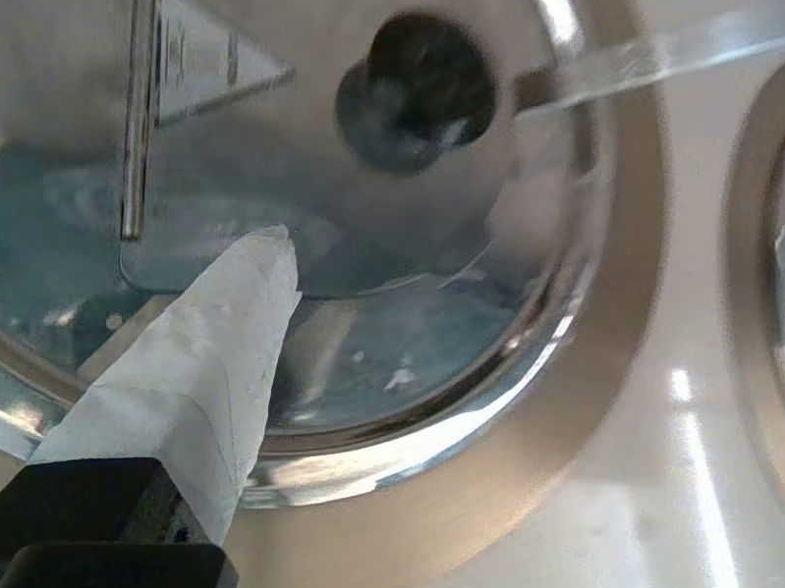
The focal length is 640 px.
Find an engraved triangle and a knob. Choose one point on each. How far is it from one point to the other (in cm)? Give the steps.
Engraved triangle: at (208, 64), depth ≈ 19.7 cm
Knob: at (420, 90), depth ≈ 19.8 cm
Offset in the image plane ≈ 6.6 cm
Depth offset = 19.8 - 19.7 = 0.1 cm
Total distance = sqrt(offset in the image plane^2 + depth offset^2) = sqrt(6.6^2 + 0.1^2) = 6.6 cm
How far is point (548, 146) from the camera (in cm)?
26.5
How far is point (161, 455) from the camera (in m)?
0.078
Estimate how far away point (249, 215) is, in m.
0.199
